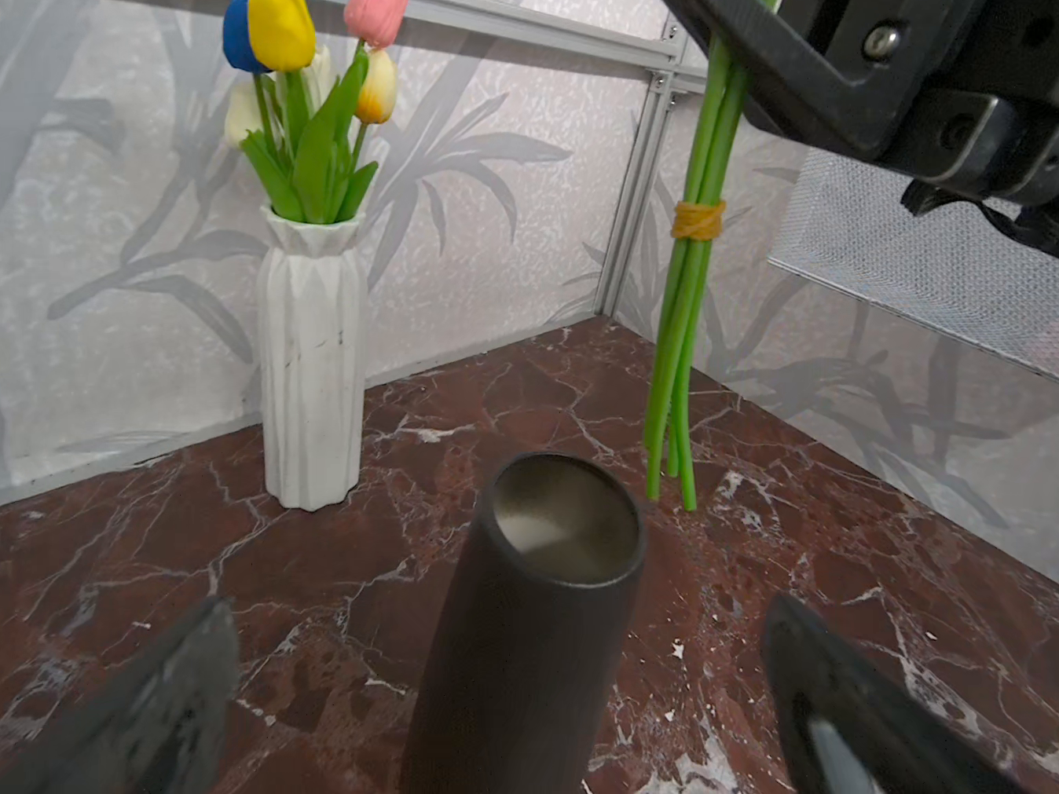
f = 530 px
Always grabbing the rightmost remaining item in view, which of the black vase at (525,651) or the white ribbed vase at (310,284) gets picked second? the white ribbed vase
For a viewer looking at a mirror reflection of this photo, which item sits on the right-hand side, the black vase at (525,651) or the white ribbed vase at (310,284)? the white ribbed vase
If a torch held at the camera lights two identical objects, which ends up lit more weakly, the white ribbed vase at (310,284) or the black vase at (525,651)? the white ribbed vase
